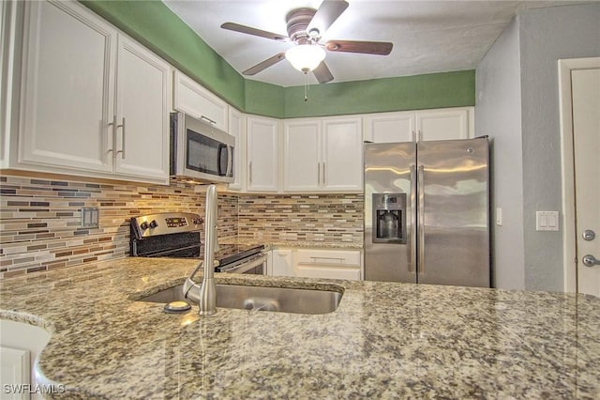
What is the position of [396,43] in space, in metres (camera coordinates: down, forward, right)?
(-1.18, 2.32, 0.73)

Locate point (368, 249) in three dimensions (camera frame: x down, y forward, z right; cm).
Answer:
(40, 248, 56)

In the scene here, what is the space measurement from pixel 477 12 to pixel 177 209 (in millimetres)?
2469

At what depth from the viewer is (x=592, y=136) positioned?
1.72 metres

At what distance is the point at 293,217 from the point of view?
335 cm

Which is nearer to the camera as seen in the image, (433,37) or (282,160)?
(433,37)

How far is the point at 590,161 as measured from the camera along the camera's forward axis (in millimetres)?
1724

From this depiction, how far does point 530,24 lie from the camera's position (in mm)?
1857

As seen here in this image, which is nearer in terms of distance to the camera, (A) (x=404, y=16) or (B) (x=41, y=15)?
(B) (x=41, y=15)

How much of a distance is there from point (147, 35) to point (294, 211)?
211 centimetres

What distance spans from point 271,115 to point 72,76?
1944 millimetres

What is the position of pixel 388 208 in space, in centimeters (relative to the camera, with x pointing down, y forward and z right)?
(7, 245, 71)

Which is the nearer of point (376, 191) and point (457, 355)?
point (457, 355)

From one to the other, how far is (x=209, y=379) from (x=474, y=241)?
2271mm

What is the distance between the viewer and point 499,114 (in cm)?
219

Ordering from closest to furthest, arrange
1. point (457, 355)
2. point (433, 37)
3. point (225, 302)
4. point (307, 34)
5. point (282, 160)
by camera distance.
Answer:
point (457, 355) < point (225, 302) < point (307, 34) < point (433, 37) < point (282, 160)

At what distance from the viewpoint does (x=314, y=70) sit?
7.04 feet

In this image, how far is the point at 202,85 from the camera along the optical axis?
7.44ft

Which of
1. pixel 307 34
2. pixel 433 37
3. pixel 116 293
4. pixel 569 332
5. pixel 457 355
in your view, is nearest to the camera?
pixel 457 355

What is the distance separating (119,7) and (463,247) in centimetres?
258

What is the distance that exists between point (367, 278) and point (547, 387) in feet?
6.69

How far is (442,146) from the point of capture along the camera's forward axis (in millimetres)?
2342

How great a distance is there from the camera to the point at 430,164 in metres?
2.35
